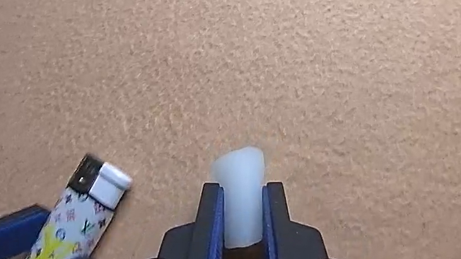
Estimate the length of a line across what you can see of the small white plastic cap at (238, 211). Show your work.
True size ≈ 3.2 cm
Edges: (238, 149), (238, 248)
Size in the image = 248 - 149 = 99 px
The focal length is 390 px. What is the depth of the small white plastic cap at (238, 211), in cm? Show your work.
Depth = focal length × true size / size in the image = 390 × 3.2 / 99 = 12.6 cm
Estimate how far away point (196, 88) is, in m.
0.16
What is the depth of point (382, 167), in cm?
13.3
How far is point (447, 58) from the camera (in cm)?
14.4
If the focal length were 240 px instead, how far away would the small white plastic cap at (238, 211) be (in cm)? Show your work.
Depth = focal length × true size / size in the image = 240 × 3.2 / 99 = 7.8 cm
